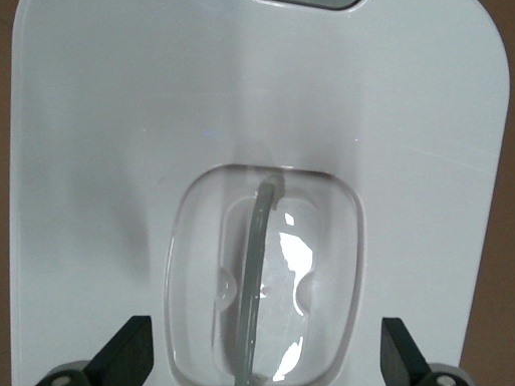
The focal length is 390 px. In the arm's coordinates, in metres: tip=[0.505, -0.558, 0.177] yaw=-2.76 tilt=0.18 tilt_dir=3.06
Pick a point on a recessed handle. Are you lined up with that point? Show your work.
Recessed handle: at (253, 298)
Spot straight below the gripper: (260, 307)
Error right in the picture ≈ -0.003 m
Error up in the picture ≈ 0.006 m
Picture right, in the arm's axes = (cos(yaw), sin(yaw)) = (cos(-2.76), sin(-2.76)) = (-0.928, -0.372)
Picture up, in the arm's axes = (-sin(yaw), cos(yaw)) = (0.372, -0.928)
Move = error right * picture right + error up * picture up = -0.003 * (-0.928, -0.372) + 0.006 * (0.372, -0.928) = (0.005, -0.004) m
New position = tip + move = (0.505, -0.558) + (0.005, -0.004) = (0.510, -0.562) m
Length of the move = sqrt(0.005^2 + (-0.004)^2) = 0.006 m
Lined up (within 0.02 m)? 0.006 < 0.02, so yes
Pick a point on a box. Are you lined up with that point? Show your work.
Box: at (117, 147)
Spot straight below the gripper: (260, 307)
Error right in the picture ≈ -0.060 m
Error up in the picture ≈ 0.081 m
Picture right, in the arm's axes = (cos(yaw), sin(yaw)) = (cos(-2.76), sin(-2.76)) = (-0.928, -0.372)
Picture up, in the arm's axes = (-sin(yaw), cos(yaw)) = (0.372, -0.928)
Move = error right * picture right + error up * picture up = -0.060 * (-0.928, -0.372) + 0.081 * (0.372, -0.928) = (0.086, -0.053) m
New position = tip + move = (0.505, -0.558) + (0.086, -0.053) = (0.591, -0.611) m
Length of the move = sqrt(0.086^2 + (-0.053)^2) = 0.101 m
Lined up (within 0.02 m)? 0.101 >= 0.02, so no
